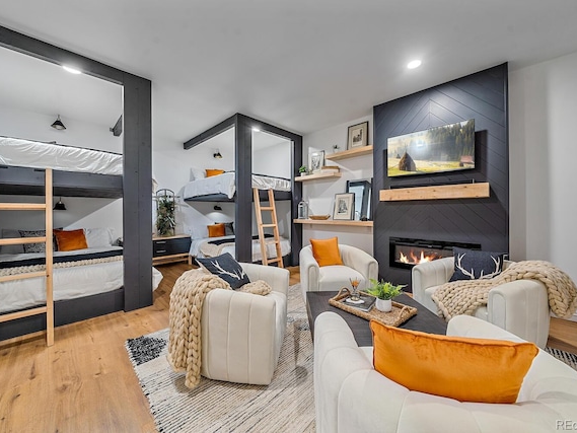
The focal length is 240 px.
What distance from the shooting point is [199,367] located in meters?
1.53

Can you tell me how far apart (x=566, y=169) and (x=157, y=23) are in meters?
4.09

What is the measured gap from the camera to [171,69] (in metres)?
2.70

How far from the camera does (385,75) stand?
274 cm

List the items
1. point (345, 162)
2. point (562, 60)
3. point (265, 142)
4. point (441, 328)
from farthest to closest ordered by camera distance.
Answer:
point (265, 142), point (345, 162), point (562, 60), point (441, 328)

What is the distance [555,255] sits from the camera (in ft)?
7.82

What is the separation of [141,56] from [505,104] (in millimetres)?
3828

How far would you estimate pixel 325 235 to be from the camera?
4481mm

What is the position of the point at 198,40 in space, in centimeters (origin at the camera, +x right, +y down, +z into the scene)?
(-83, -164, 225)

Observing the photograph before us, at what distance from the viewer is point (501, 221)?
251cm

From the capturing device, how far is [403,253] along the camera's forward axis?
3.30 m

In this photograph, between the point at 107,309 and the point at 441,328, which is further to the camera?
the point at 107,309

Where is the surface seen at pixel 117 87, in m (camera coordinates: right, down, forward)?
(-2.17, -1.64, 3.12)

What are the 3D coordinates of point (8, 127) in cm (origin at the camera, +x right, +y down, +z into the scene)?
(-400, -128, 358)

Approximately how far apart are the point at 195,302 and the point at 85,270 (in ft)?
6.29

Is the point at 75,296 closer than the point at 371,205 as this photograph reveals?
Yes

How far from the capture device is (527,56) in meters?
2.37

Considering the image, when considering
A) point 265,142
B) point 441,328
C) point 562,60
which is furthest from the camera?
point 265,142

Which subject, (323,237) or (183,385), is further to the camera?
(323,237)

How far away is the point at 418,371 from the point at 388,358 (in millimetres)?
80

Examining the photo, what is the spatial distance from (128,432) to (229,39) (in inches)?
116

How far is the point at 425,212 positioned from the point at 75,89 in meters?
4.78

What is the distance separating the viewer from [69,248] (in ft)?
11.6
